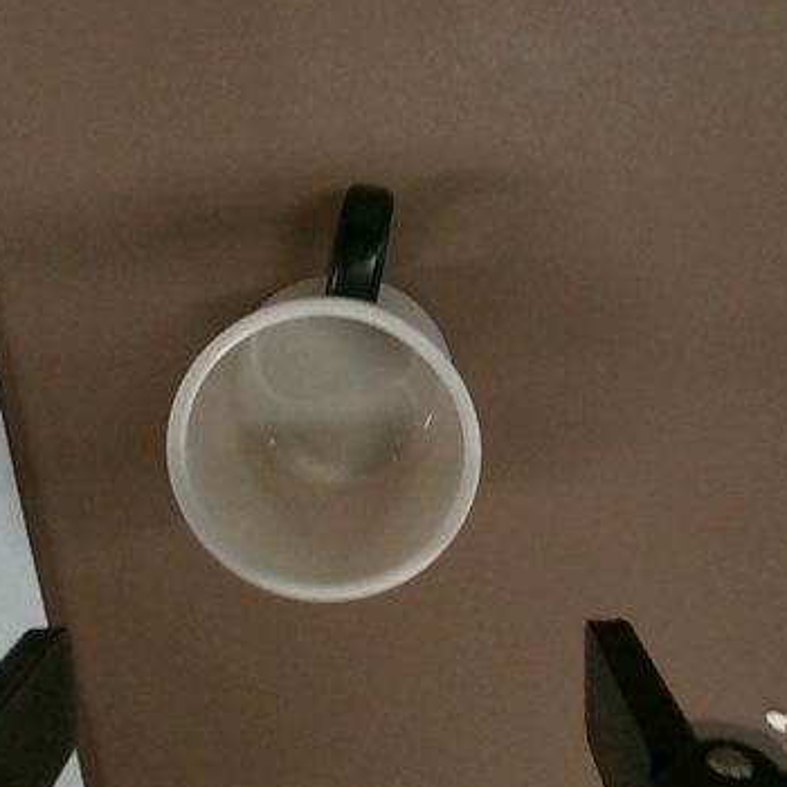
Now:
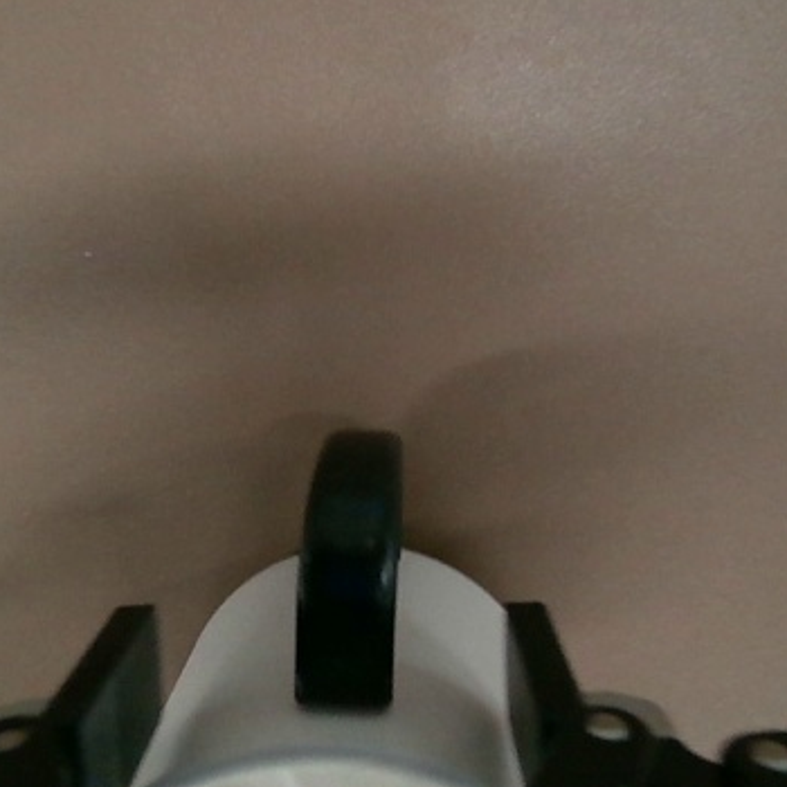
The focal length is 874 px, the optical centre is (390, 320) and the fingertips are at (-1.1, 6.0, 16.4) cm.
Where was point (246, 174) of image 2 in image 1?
[330, 41]
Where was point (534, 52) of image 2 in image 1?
[518, 3]
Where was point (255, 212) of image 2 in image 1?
[331, 64]
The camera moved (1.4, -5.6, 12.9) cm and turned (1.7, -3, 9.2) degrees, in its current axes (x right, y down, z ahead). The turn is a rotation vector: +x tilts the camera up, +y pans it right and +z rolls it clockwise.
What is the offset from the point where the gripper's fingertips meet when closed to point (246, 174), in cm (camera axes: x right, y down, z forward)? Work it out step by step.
Same point in image 1: (330, 41)
Lens distortion: small
With the camera's turn undone = (330, 41) rotated by (-1.7, 3, -9.2) degrees = (335, 79)
Shift in y = 79 - 174 = -95 px
Pixels from centre = 79 - 320 = -241 px
Depth = (focal length · move down - pixels from centre · move ahead) / shift = (874 · (-5.6) - (-241) · 12.9) / (-95) = (-4894.4 - (-3108.9)) / (-95) = -1785.5 / (-95) = 18.8 cm
Right of the camera = (x - centre x) · depth / focal length = (246 - 390) · 18.8 / 874 = -3.1 cm
Down from the camera = (y - centre y) · depth / focal length = (174 - 320) · 18.8 / 874 = -3.1 cm
From the fingertips = (right, down, depth) - fingertips = (-3.1, -3.1, 18.8) - (-1.1, 6.0, 16.4) = (-2.0, -9.1, 2.4) cm
Between the fingers? no
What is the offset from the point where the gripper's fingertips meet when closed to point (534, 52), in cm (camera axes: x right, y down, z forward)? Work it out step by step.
Same point in image 1: (518, 3)
Lens distortion: too large to triangulate
Depth ≈ 18.8 cm
Right of the camera = (x - centre x) · depth / focal length = (534 - 390) · 18.8 / 874 = 3.1 cm
Down from the camera = (y - centre y) · depth / focal length = (52 - 320) · 18.8 / 874 = -5.8 cm
From the fingertips = (right, down, depth) - fingertips = (3.1, -5.8, 18.8) - (-1.1, 6.0, 16.4) = (4.2, -11.8, 2.4) cm
Between the fingers? no
